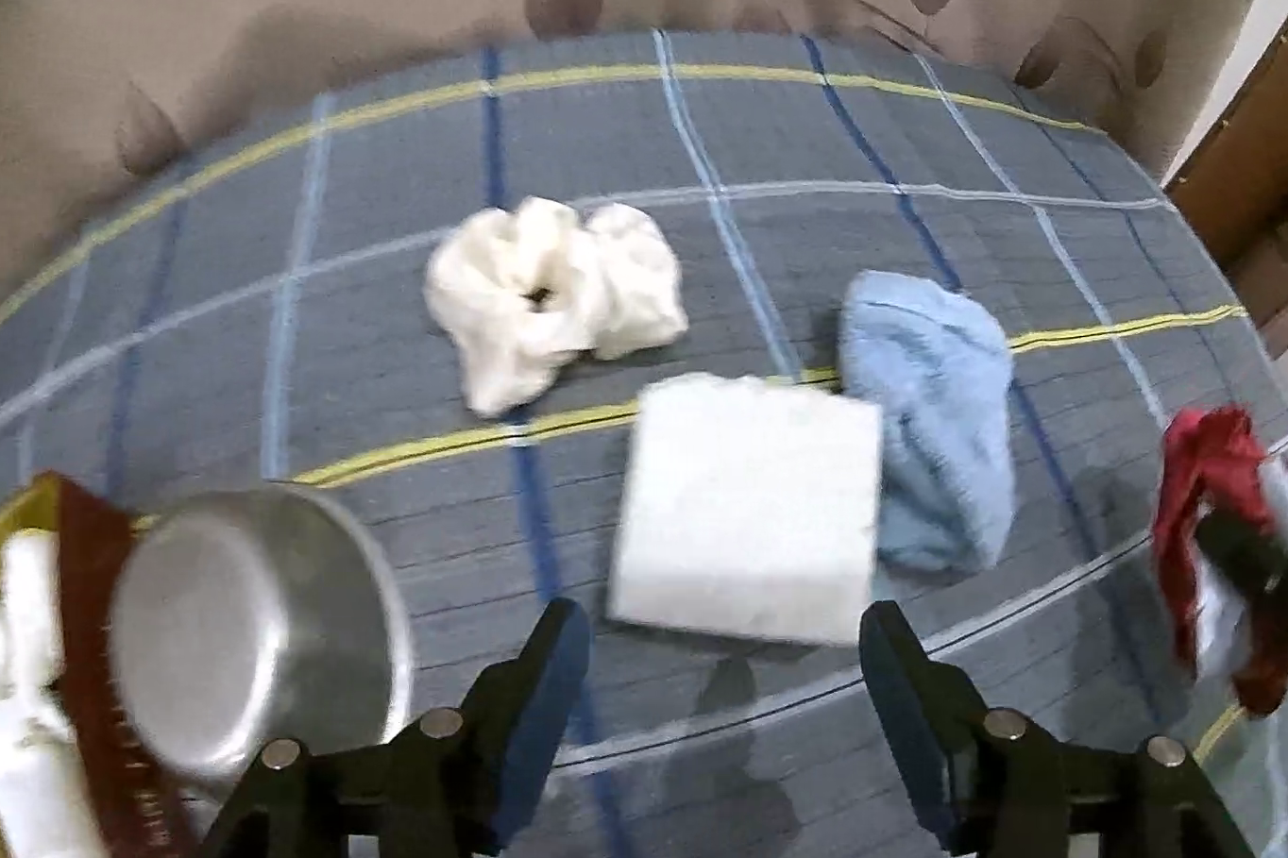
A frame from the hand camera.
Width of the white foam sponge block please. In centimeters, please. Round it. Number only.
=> 7
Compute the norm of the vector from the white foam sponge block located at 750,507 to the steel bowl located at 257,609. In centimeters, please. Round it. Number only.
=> 16
